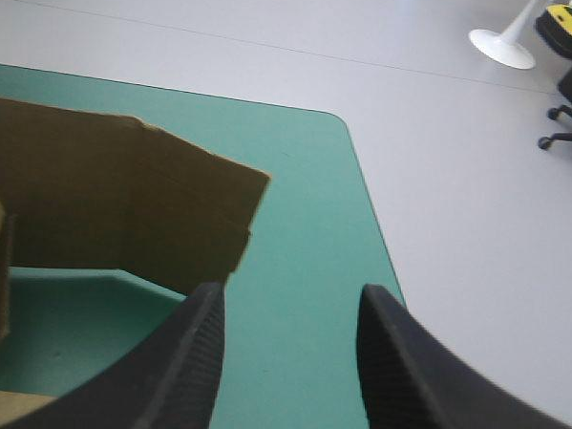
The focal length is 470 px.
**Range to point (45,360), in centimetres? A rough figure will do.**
Close to 39cm.

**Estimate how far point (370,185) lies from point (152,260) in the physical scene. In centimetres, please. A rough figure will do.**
Looks like 33cm.

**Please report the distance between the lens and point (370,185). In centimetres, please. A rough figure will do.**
Somewhere near 64cm.

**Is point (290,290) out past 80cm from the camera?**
no

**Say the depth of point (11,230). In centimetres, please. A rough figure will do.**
38cm.

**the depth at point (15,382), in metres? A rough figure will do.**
It's 0.37m away.

